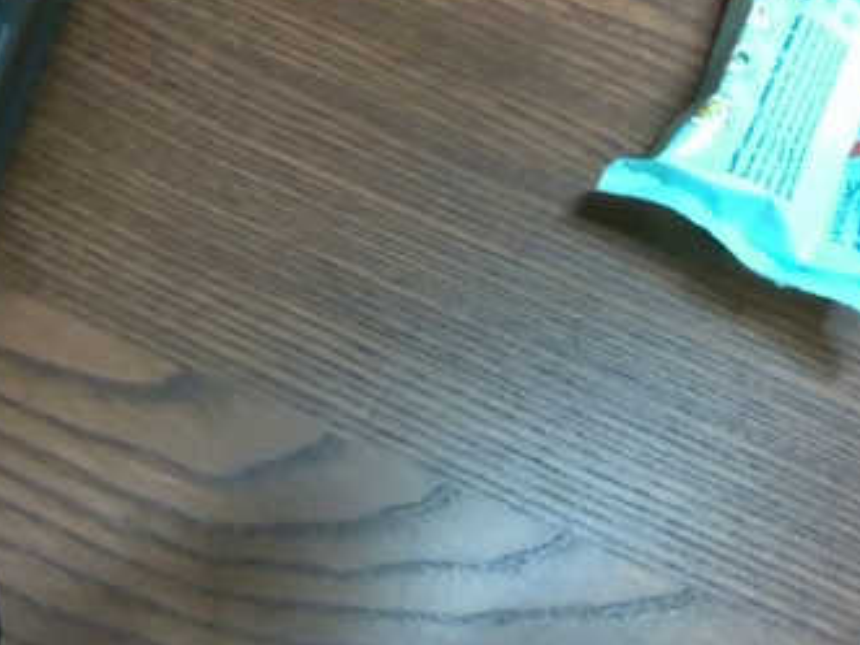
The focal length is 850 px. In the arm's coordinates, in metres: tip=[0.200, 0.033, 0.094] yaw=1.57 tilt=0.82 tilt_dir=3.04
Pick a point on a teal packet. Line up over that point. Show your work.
Teal packet: pixel (856, 48)
Where the gripper would land: (368, 612)
Error right in the image ≈ 0.127 m
Error up in the image ≈ 0.145 m
Image right, in the arm's axes = (cos(yaw), sin(yaw)) = (cos(1.57), sin(1.57)) = (0.001, 1.000)
Image up, in the arm's axes = (-sin(yaw), cos(yaw)) = (-1.000, 0.001)
Move = error right × image right + error up × image up = 0.127 × (0.001, 1.000) + 0.145 × (-1.000, 0.001) = (-0.145, 0.127) m
Goal = tip + move = (0.200, 0.033) + (-0.145, 0.127) = (0.055, 0.160) m
Length of the move = √((-0.145)² + 0.127²) = 0.193 m
Lined up before the move (within 0.02 m)? 0.193 ≥ 0.02, so no
